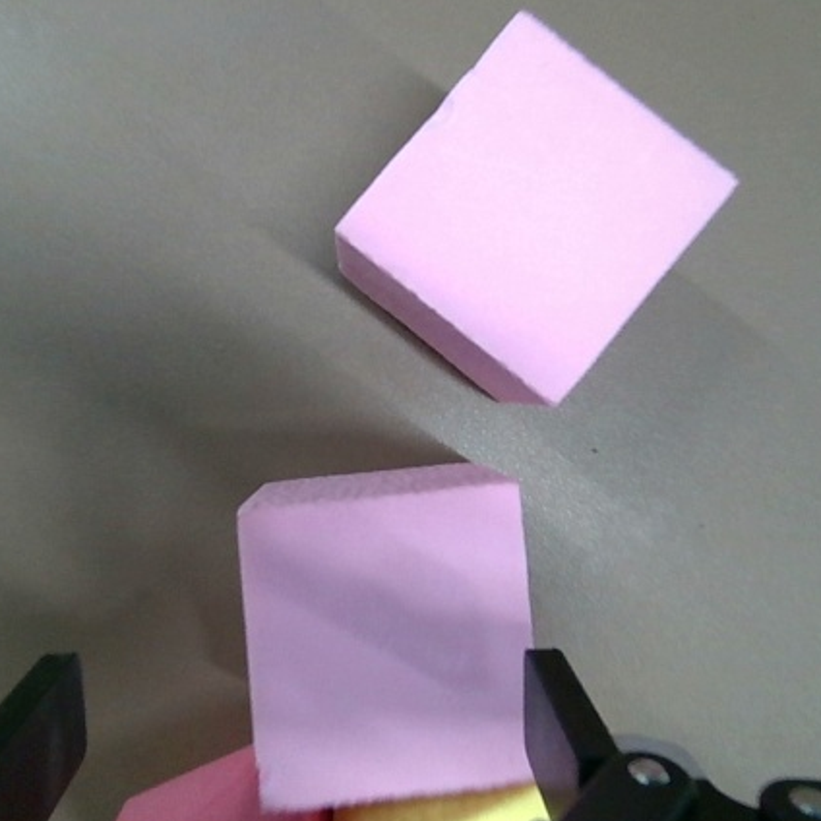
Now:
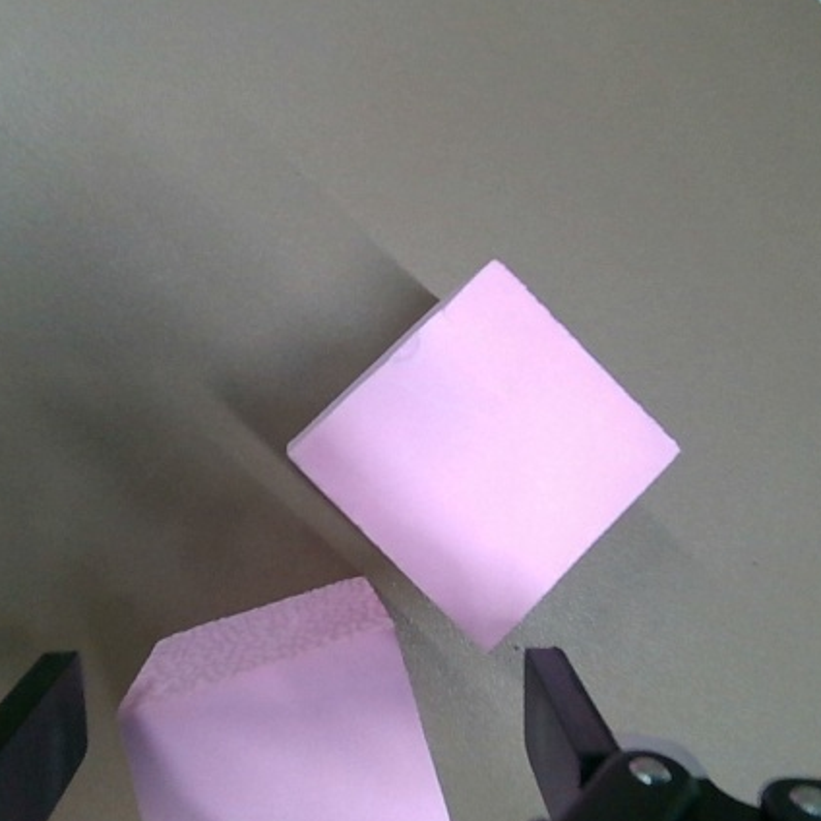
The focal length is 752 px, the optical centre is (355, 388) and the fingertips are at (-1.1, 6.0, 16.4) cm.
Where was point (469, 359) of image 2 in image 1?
[506, 114]
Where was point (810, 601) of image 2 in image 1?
out of view
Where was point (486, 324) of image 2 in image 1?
[519, 77]
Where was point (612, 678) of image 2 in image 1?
[696, 474]
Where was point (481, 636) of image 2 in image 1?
[547, 388]
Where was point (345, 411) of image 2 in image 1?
[388, 181]
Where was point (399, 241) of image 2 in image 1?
[422, 52]
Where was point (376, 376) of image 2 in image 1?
[414, 143]
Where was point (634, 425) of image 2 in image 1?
[685, 160]
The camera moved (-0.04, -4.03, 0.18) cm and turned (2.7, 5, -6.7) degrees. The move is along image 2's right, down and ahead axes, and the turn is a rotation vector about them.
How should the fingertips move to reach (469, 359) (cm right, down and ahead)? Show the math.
Match in image 1: (506, 114)
Lens distortion: small
With the camera's turn undone = (506, 114) rotated by (-2.7, -5, 6.7) degrees = (465, 172)
Parallax in y = 172 - 359 = -187 px
Pixels from centre = 172 - 388 = -216 px
Depth = (focal length · move down - pixels from centre · move ahead) / parallax = (752 · (-4.03) - (-216) · 0.18) / (-187) = (-3030.56 - (-38.88)) / (-187) = -2991.68 / (-187) = 16.0 cm
Right of the camera = (x - centre x) · depth / focal length = (469 - 355) · 16.0 / 752 = 2.4 cm
Down from the camera = (y - centre y) · depth / focal length = (359 - 388) · 16.0 / 752 = -0.6 cm
Offset = (right, down, depth) - fingertips = (2.4, -0.6, 16.0) - (-1.1, 6.0, 16.4) = (3.5, -6.6, -0.4) cm
Between the fingers? no
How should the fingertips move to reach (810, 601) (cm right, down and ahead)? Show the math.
Match in image 1: out of view, so can't triangulate
Depth by eye ≈ 22.3 cm
Right of the camera ≈ 13.7 cm
Down from the camera ≈ 6.4 cm
Offset = (right, down, depth) - fingertips = (13.7, 6.4, 22.3) - (-1.1, 6.0, 16.4) = (14.8, 0.4, 5.9) cm
Between the fingers? no
